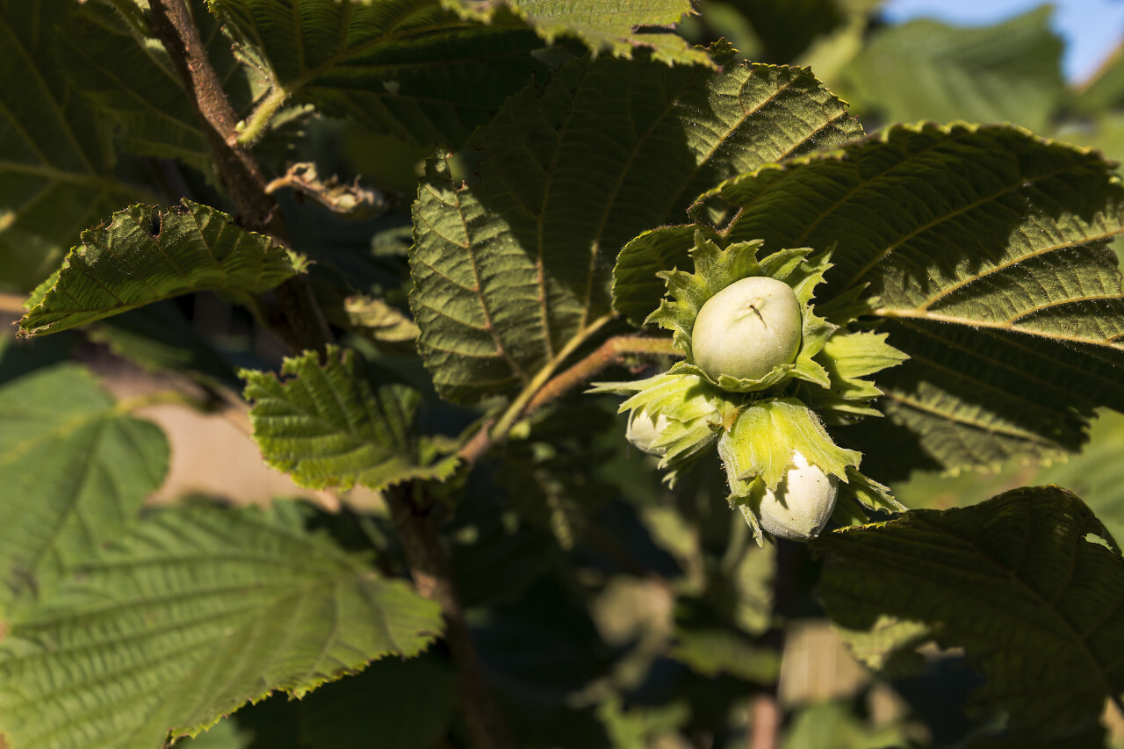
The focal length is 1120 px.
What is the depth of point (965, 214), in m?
0.177
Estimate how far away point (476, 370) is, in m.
0.217
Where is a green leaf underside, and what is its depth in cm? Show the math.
Position in the image: (586, 203)
Edge pixels: (421, 327), (785, 68)
Size in pixels = √((785 - 421)² + (327 - 68)²) = 447 px
Physical size ≈ 7.7 cm
Distance from the camera = focal length · physical size / size in pixels = 1120 · 7.7 / 447 = 19.3 cm
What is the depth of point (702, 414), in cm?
18.0
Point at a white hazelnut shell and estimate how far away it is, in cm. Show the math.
Position in the image: (747, 328)
Edge pixels: (695, 363), (796, 298)
Size in pixels = √((796 - 695)² + (363 - 298)²) = 120 px
Physical size ≈ 1.8 cm
Distance from the camera = focal length · physical size / size in pixels = 1120 · 1.8 / 120 = 16.8 cm
